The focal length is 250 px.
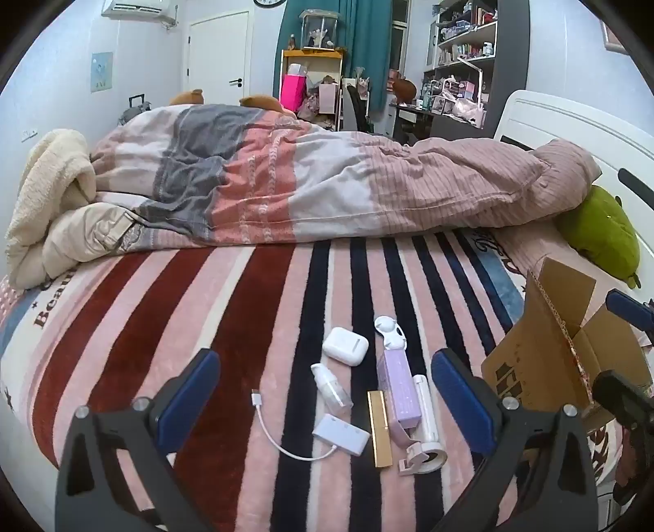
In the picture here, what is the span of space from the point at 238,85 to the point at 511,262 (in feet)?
10.24

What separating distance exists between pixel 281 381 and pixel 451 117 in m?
1.50

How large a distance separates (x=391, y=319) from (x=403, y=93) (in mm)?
2261

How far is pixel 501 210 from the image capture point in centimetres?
47.4

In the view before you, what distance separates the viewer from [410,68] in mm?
1930

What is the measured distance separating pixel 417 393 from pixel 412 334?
0.353 feet

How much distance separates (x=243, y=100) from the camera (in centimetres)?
54.1

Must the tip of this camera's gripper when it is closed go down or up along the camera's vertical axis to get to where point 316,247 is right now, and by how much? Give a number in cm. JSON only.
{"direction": "up", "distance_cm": 9.0}

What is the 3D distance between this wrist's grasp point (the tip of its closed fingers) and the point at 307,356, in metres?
0.17

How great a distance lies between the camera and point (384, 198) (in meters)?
0.46

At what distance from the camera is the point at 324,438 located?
0.21 metres

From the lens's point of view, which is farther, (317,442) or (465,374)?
(317,442)

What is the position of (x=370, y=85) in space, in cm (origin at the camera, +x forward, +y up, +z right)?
(200.6, 198.1, 46.5)

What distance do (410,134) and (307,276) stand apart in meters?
1.78

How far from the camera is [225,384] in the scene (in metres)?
0.25

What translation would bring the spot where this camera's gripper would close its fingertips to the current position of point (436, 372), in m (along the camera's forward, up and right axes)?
(-0.028, -0.009, 0.051)

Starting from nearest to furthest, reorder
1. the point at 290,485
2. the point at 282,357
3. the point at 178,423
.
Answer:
the point at 178,423 < the point at 290,485 < the point at 282,357

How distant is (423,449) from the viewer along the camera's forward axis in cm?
18.0

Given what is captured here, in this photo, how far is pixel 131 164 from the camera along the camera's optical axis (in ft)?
1.30

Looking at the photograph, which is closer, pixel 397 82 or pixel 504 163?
pixel 504 163

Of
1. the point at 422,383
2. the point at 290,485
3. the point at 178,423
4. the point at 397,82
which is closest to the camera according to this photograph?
the point at 178,423

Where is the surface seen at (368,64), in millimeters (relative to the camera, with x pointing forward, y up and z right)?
(1862, 2195, 443)

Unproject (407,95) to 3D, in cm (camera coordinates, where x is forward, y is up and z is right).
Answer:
(171.0, 160.3, 72.1)

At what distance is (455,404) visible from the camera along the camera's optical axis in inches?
3.16

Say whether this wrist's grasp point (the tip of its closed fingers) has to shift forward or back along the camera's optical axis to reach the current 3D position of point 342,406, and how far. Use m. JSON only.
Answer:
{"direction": "forward", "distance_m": 0.101}

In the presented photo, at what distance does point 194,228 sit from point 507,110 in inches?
62.66

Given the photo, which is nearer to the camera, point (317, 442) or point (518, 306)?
point (317, 442)
